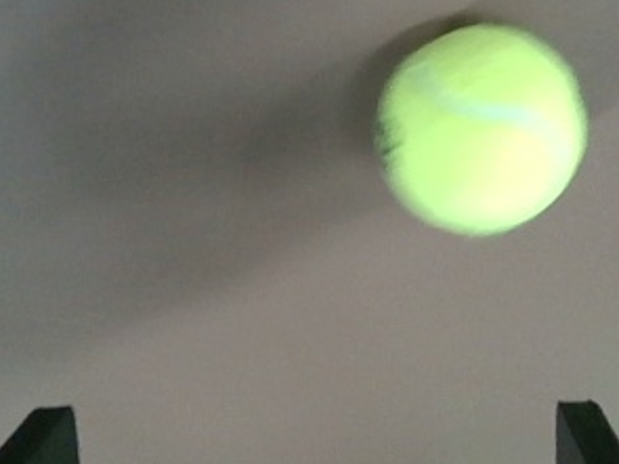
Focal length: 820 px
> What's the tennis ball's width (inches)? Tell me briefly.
I'd say 2.8 inches.
